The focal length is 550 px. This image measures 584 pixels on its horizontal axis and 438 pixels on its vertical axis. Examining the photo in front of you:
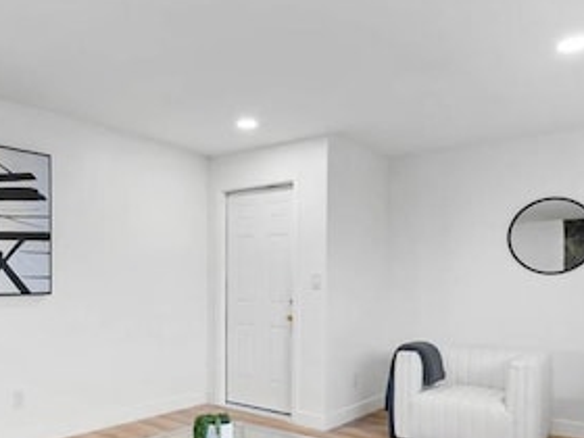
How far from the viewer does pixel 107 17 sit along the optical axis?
248 centimetres

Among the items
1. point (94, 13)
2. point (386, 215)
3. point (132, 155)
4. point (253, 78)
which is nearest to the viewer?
point (94, 13)

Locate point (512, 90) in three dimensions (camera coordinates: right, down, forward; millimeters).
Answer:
(1254, -727, 3655)

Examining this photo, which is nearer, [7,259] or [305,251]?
[7,259]

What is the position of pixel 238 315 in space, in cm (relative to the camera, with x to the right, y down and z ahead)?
(-51, 88, 486)

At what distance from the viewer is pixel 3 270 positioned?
328 cm

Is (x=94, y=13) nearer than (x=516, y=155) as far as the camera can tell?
Yes

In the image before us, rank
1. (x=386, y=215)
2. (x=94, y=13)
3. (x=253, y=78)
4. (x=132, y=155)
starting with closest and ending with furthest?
(x=94, y=13), (x=253, y=78), (x=132, y=155), (x=386, y=215)

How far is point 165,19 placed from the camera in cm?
253

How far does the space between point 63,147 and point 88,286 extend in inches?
39.9

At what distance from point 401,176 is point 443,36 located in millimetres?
2503

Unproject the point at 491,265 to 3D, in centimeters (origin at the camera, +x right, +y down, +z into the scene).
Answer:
(156, 42, 479)

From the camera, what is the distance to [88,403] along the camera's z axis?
378 centimetres

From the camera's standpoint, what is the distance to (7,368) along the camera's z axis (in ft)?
10.7

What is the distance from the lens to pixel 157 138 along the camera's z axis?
14.7 feet

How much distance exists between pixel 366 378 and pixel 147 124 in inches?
109

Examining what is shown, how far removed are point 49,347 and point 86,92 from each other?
1.72 metres

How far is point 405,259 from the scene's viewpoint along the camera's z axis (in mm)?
5184

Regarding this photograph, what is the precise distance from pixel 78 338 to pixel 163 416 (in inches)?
42.5

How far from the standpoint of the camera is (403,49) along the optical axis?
299 centimetres

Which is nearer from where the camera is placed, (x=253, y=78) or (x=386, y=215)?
(x=253, y=78)

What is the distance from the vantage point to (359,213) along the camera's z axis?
15.9ft

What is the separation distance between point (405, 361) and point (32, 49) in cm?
300
